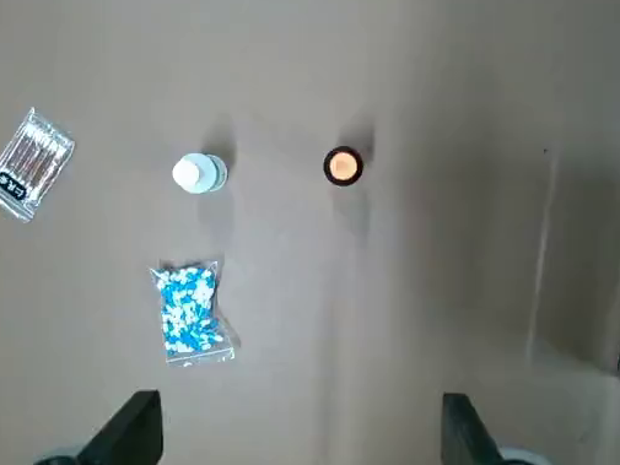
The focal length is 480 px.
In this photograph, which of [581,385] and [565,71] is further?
[581,385]

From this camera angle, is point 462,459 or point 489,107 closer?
point 462,459

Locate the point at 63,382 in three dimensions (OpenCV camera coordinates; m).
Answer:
(-0.341, 0.207, 0.663)

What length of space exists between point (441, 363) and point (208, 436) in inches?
13.30

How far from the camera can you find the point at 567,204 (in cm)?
59.2

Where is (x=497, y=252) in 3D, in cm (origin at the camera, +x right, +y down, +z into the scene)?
(24.3, 2.5, 60.5)

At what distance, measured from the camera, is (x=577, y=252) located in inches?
23.56

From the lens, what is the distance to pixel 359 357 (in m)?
0.633

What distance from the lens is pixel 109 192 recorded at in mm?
624

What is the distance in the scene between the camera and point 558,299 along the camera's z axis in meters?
0.608

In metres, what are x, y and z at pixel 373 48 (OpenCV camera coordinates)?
(0.078, -0.224, 0.582)

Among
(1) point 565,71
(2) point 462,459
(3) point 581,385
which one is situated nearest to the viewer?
(2) point 462,459

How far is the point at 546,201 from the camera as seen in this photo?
593 millimetres

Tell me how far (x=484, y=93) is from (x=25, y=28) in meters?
0.571

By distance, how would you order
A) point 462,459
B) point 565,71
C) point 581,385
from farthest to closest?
point 581,385 → point 565,71 → point 462,459

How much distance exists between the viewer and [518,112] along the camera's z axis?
1.906 ft

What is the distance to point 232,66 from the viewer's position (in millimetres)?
595

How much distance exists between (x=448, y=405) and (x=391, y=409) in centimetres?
55.0

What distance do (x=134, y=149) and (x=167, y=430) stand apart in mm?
386

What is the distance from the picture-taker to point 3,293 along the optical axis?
0.651 m

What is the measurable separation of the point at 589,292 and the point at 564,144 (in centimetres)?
19.7

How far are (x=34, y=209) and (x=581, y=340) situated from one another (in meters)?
0.741

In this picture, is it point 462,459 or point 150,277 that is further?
point 150,277
